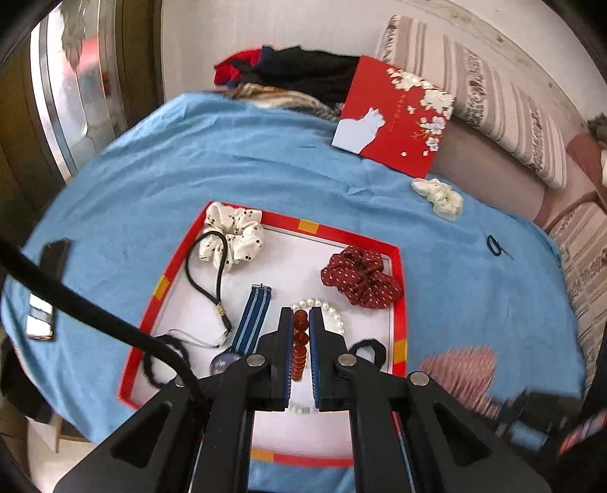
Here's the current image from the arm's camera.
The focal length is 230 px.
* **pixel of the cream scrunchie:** (440, 197)
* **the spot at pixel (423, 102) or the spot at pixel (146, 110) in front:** The spot at pixel (423, 102)
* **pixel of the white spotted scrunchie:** (237, 235)
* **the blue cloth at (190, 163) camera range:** 37 centimetres
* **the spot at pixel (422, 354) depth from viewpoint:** 24 centimetres
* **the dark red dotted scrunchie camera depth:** 24 centimetres
